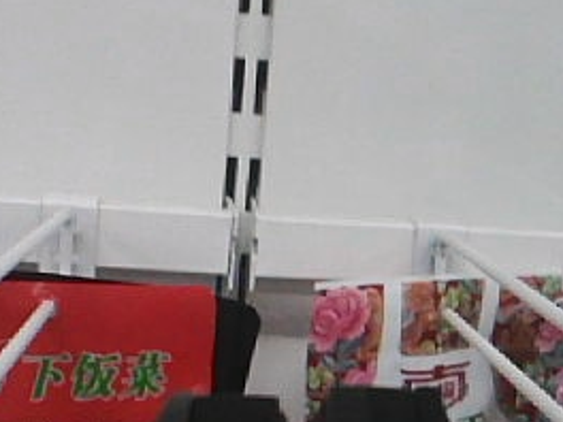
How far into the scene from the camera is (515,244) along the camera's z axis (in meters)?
0.521

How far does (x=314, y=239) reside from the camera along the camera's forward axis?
0.509 m

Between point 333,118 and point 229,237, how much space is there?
8.5cm

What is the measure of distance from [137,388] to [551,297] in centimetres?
20.8

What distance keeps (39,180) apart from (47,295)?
95 mm

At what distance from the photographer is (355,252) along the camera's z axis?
511mm

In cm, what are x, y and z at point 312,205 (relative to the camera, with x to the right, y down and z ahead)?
(1.6, -0.3, 53.7)

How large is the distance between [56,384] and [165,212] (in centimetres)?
9.9

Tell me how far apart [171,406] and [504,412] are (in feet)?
1.409

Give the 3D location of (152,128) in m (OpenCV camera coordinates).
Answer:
(-0.065, -0.041, 0.526)

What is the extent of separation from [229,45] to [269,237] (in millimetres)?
100

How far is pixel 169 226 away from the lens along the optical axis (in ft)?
1.644

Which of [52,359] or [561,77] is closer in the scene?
[52,359]

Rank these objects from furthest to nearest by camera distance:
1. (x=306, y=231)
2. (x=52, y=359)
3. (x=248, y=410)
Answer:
(x=306, y=231) > (x=52, y=359) > (x=248, y=410)

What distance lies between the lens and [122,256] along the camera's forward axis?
50.0 cm

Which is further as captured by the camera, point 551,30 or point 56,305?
point 551,30

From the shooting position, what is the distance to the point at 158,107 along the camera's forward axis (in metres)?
0.525

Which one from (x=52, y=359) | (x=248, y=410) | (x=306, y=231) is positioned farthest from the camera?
(x=306, y=231)

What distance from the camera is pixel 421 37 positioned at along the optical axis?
53.3cm

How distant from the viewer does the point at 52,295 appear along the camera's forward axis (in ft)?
1.462

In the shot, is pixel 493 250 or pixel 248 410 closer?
pixel 248 410

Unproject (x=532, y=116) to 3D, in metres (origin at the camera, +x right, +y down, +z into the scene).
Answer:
(0.130, -0.049, 0.543)

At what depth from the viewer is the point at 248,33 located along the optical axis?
0.528 meters
